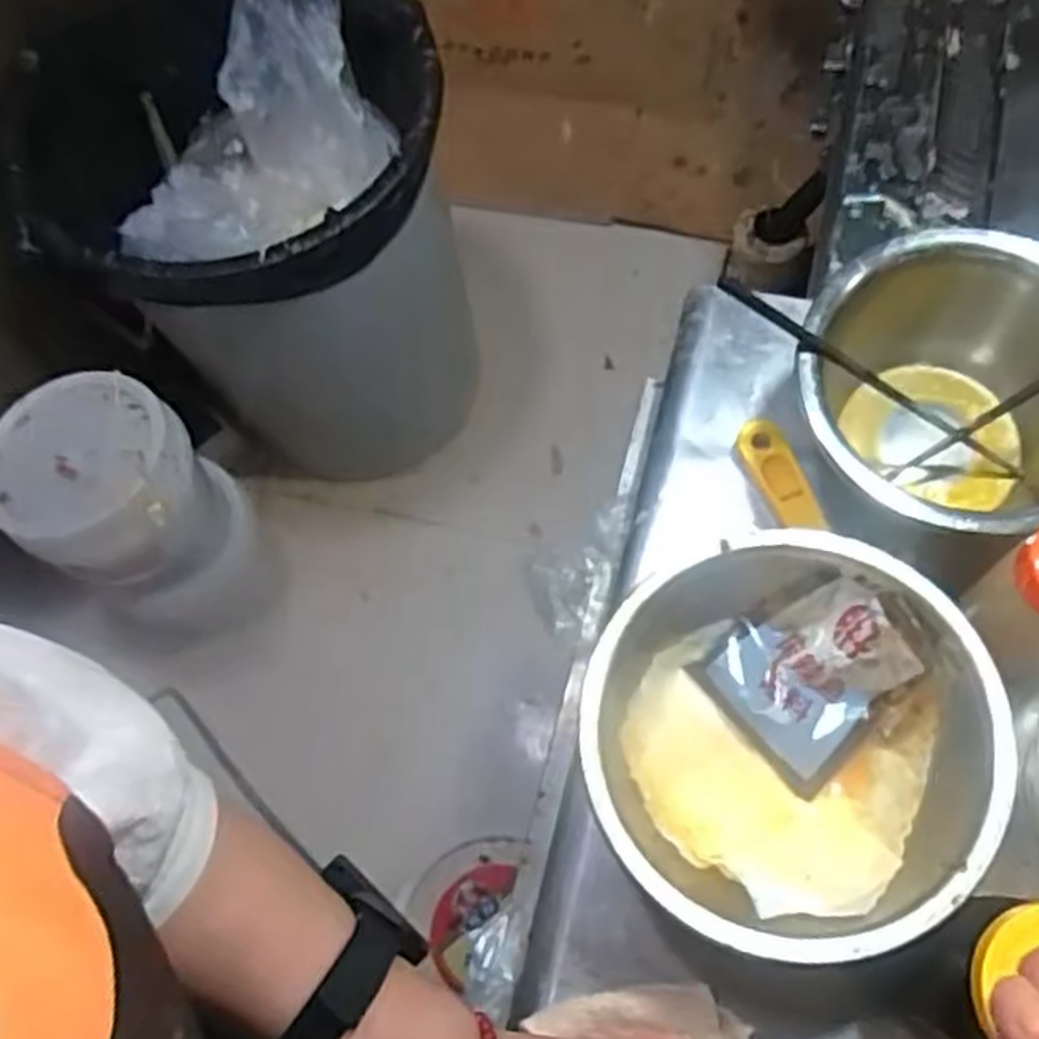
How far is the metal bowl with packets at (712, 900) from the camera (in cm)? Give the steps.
Opposite edges: (578, 748), (1017, 748)
True size ≈ 24.3 cm
Apparent size = 1017 - 578 = 439 px
Focal length ≈ 960 px
Distance from the camera = focal length × true size / apparent size = 960 × 24.3 / 439 = 53.1 cm
